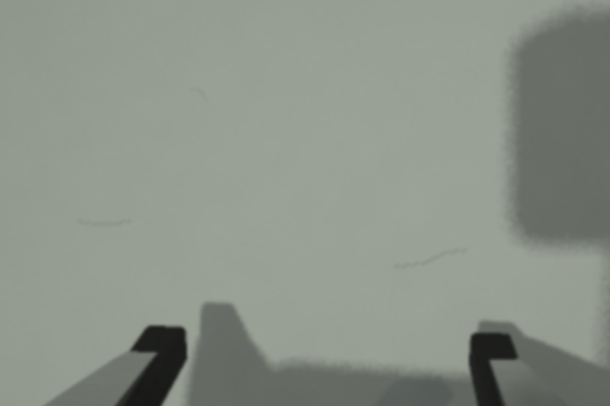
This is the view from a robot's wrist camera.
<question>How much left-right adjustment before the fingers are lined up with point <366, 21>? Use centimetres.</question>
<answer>0.7 cm to the right</answer>
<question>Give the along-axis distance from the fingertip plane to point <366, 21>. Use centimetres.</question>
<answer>4.3 cm</answer>
